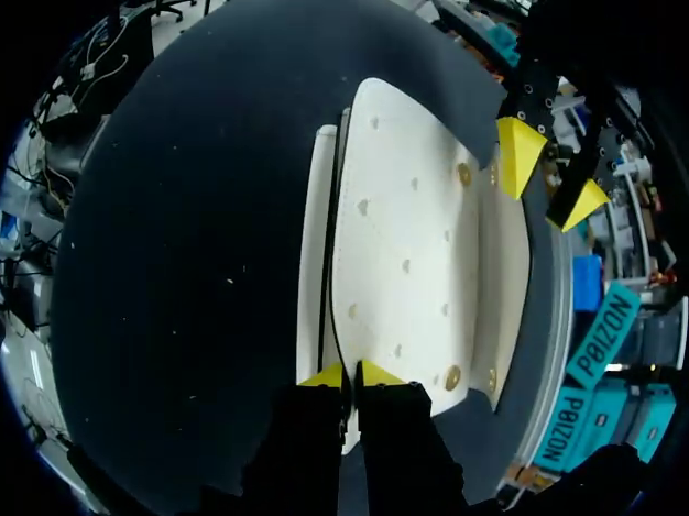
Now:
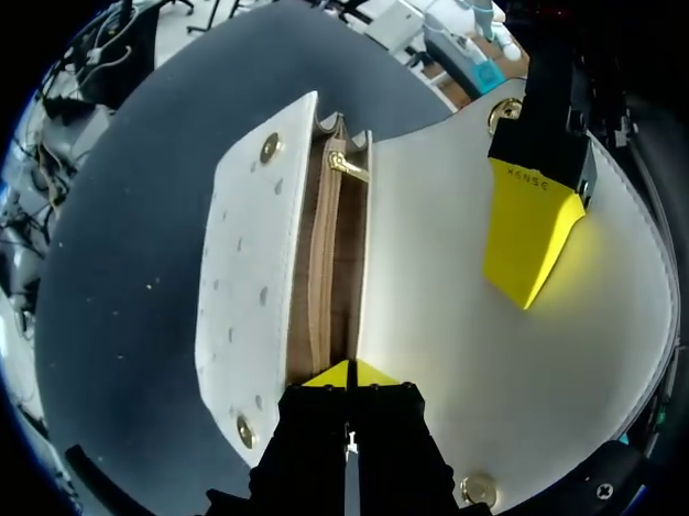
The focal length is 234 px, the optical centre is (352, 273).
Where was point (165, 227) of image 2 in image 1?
[247, 189]
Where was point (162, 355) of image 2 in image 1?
[264, 382]
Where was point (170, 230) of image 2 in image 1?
[255, 193]
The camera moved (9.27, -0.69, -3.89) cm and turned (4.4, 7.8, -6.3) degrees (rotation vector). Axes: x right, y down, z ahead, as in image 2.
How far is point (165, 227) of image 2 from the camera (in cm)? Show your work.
In image 1: (247, 189)
Lens distortion: too large to triangulate
Depth ~ 15.5 cm
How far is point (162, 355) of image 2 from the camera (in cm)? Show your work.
In image 1: (264, 382)
Lens distortion: too large to triangulate
Depth ~ 14.4 cm
